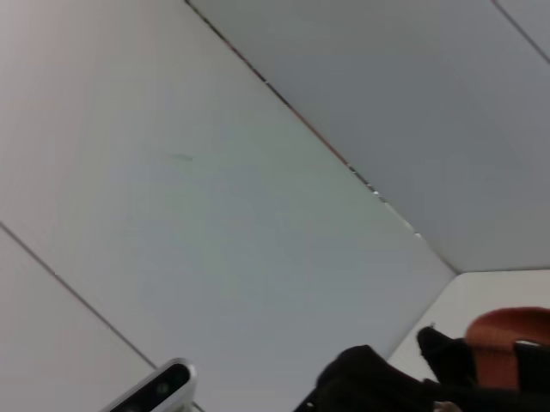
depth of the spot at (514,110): 48.7 cm
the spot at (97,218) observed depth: 72.2 cm
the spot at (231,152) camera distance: 77.1 cm
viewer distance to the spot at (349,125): 71.7 cm
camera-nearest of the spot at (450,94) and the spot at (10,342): The spot at (450,94)
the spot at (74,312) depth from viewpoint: 70.2 cm
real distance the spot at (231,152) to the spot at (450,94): 34.5 cm
